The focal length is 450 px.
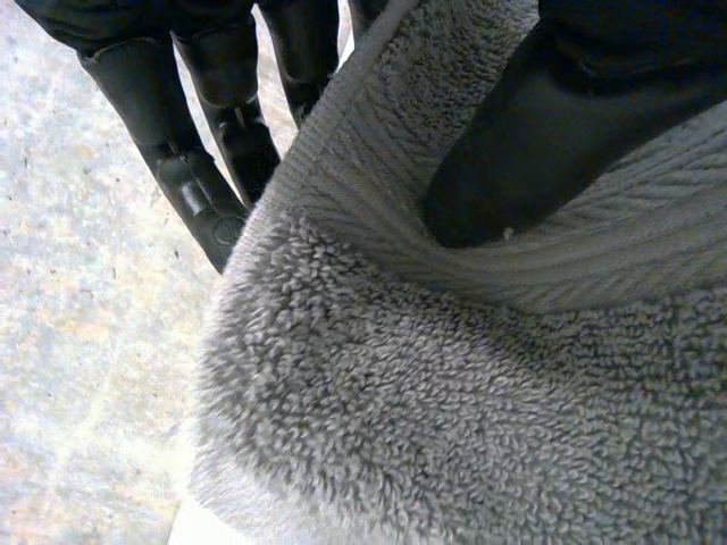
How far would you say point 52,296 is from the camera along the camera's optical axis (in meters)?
0.45

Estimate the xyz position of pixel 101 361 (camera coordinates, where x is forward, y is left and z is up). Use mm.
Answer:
(469, 279, -91)

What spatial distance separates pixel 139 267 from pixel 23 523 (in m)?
0.28

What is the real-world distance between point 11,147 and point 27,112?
38 millimetres

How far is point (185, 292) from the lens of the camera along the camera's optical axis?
1.657 ft

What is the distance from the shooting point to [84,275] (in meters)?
0.46

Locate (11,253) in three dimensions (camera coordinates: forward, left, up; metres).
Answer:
(0.435, 0.347, 0.022)

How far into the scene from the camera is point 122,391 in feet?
1.57

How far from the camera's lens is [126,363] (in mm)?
480

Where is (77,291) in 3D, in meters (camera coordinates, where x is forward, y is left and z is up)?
(0.459, 0.298, -0.016)

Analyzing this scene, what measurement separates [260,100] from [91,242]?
25.2cm

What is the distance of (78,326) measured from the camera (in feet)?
1.51

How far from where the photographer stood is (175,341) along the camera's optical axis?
1.643 ft

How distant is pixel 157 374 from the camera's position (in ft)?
1.62

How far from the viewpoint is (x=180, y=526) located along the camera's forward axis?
0.48m

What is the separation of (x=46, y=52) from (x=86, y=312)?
0.27 m

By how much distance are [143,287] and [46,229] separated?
10.7 cm

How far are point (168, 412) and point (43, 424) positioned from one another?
117 millimetres
